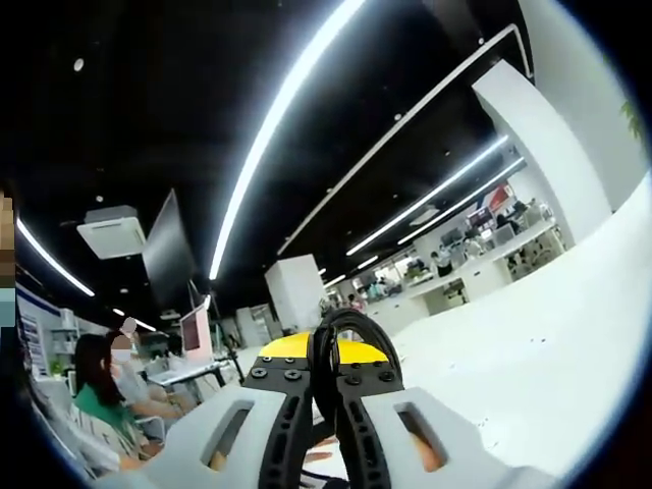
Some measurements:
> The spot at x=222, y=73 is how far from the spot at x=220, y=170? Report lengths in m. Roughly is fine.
Just about 1.3 m.
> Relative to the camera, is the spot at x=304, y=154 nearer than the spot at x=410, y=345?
No.
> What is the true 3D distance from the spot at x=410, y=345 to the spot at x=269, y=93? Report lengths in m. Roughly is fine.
It comes to 2.3 m.
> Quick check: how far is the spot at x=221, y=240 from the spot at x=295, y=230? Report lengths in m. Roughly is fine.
Roughly 1.5 m in a straight line.
